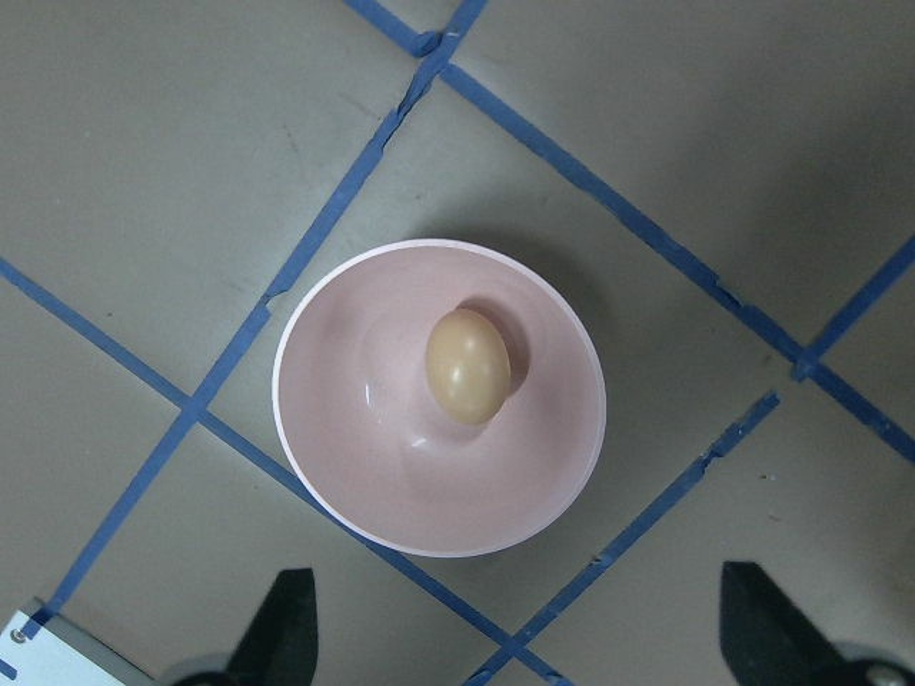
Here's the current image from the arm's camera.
How wide do my fingers need to spread to hold the egg?
Answer:
~4.2 cm
How far back from the lens is the egg?
Answer:
~32.1 cm
